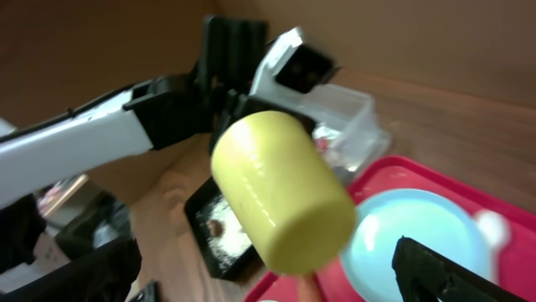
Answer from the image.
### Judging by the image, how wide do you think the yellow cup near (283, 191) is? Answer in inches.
2.3 in

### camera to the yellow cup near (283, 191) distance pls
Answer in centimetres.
13.9 cm

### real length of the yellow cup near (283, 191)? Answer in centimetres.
9.5 cm

